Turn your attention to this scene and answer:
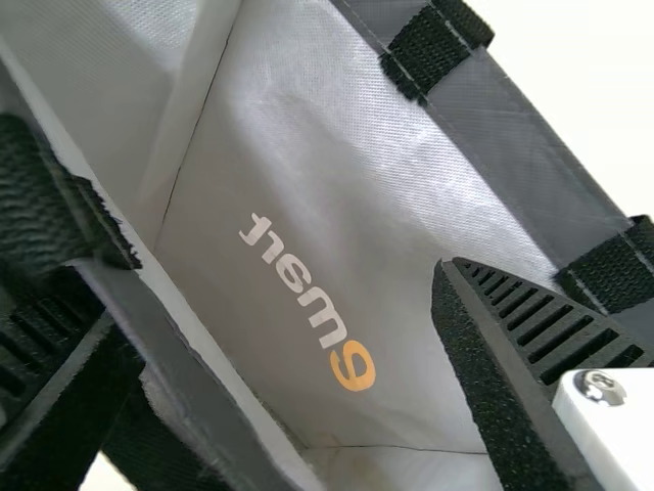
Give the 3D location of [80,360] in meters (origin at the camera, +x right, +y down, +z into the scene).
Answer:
(-0.046, 0.022, 0.074)

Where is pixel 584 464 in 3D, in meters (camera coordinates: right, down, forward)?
(0.036, 0.031, 0.057)

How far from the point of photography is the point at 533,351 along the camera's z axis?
0.251ft

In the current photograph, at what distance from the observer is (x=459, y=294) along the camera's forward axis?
9.8cm

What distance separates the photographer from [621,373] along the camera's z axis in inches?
2.51

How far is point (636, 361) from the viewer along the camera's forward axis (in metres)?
0.07

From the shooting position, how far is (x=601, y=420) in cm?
5.7

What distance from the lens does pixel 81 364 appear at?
73 millimetres

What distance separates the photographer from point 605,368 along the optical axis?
0.232ft

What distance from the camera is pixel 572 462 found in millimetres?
57

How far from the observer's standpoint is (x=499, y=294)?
0.309 feet
